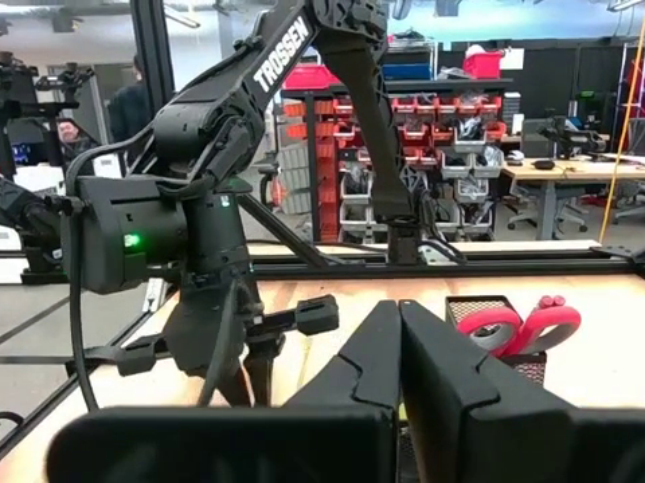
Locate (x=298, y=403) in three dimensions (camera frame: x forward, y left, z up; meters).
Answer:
(0.059, 0.003, -0.022)

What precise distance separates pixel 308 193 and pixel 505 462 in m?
2.612

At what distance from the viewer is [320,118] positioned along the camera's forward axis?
8.197 feet

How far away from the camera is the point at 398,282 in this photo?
657 millimetres

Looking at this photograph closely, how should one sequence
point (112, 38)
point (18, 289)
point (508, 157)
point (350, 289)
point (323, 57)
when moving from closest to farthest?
1. point (323, 57)
2. point (350, 289)
3. point (508, 157)
4. point (18, 289)
5. point (112, 38)

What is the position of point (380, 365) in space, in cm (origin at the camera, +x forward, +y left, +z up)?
(6.9, -0.9, -2.0)

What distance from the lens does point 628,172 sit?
6.358 feet

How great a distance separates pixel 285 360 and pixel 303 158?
88.10 inches

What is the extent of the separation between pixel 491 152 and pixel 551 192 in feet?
1.518

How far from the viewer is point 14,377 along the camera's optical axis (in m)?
1.926

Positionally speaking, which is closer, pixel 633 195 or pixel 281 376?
pixel 281 376

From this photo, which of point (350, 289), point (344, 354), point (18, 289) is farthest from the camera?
point (18, 289)

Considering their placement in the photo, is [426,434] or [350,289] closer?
[426,434]

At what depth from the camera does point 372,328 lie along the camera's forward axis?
85 millimetres

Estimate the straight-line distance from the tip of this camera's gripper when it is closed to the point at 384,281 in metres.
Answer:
0.565

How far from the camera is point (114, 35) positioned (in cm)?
384.3

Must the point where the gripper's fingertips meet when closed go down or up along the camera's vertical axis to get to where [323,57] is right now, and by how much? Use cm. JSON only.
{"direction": "up", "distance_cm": 22.8}

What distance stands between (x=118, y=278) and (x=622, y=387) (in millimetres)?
440

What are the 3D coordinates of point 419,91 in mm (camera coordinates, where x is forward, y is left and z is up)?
(2105, -482, 737)

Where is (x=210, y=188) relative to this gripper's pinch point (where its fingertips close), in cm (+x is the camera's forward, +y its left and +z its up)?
(20.7, 9.8, 5.6)

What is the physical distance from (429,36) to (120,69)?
274.9 cm

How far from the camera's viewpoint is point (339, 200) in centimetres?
247.9

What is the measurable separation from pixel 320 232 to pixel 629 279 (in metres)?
1.999

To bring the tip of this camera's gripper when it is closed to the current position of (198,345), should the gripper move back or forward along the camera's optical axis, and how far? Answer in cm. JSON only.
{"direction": "forward", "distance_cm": 19.9}

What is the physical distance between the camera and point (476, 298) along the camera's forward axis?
14.48 inches

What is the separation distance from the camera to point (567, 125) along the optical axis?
2444mm

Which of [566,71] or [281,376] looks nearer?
[281,376]
